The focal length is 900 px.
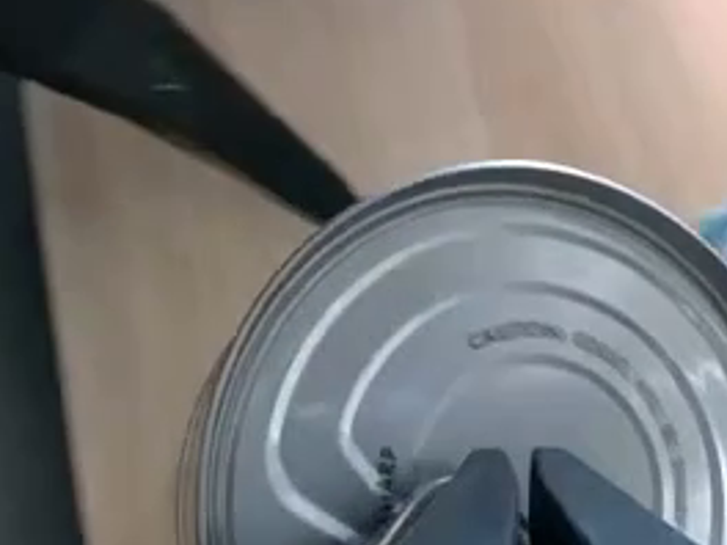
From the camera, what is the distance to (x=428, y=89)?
188 mm

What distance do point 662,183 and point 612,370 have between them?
9.4 centimetres

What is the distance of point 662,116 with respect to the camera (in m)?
0.20

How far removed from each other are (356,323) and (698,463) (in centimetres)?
4.8

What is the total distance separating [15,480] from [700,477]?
232 mm

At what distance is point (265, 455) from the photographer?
0.11 meters

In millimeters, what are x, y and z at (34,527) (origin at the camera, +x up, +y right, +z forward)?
(-79, -100, 280)

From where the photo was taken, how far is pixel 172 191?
16.8 cm

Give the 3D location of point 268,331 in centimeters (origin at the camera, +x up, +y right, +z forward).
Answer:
(-0.7, -1.1, 11.2)

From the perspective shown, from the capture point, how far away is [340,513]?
108mm

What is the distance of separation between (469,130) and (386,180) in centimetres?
2.2

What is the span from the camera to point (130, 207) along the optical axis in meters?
0.17

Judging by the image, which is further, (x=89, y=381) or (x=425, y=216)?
(x=89, y=381)

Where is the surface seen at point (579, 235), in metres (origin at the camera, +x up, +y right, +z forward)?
(0.005, 0.029, 0.117)

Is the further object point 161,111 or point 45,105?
point 45,105

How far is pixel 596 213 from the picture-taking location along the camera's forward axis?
0.12m

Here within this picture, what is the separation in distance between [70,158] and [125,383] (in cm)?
4.1

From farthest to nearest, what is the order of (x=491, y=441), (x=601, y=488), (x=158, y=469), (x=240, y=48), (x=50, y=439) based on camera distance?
(x=50, y=439)
(x=240, y=48)
(x=158, y=469)
(x=491, y=441)
(x=601, y=488)

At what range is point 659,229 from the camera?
0.386 feet

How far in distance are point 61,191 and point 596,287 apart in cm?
9.7

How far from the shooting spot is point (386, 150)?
18.1 centimetres

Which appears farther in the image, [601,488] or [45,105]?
[45,105]

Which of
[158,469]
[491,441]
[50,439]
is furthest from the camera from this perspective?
[50,439]
